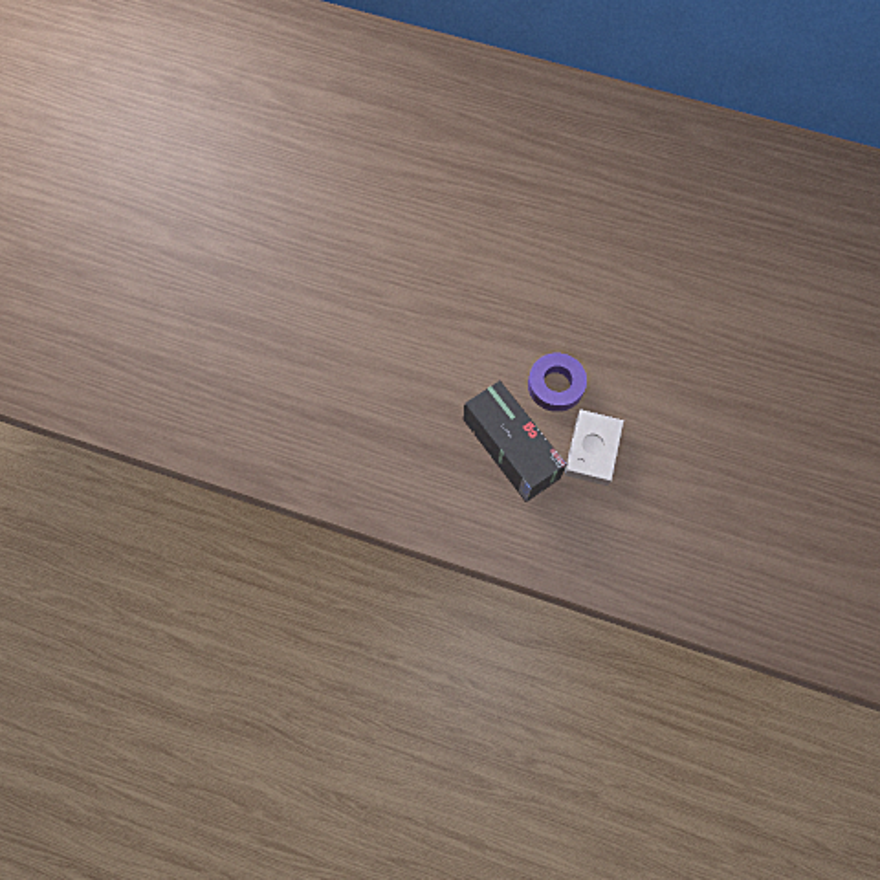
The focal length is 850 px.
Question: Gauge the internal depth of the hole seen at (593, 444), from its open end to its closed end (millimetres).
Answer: 5

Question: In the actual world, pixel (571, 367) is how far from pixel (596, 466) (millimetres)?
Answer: 118

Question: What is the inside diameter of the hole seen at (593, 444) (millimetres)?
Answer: 24

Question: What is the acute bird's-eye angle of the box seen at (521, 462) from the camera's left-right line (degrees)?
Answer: 55

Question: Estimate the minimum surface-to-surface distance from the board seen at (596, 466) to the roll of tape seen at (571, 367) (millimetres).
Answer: 11

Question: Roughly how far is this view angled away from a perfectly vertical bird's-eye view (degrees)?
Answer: 20

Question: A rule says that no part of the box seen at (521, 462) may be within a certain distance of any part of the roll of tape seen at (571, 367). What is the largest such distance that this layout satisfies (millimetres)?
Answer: 32

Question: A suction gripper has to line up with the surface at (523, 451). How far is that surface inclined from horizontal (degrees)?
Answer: 0

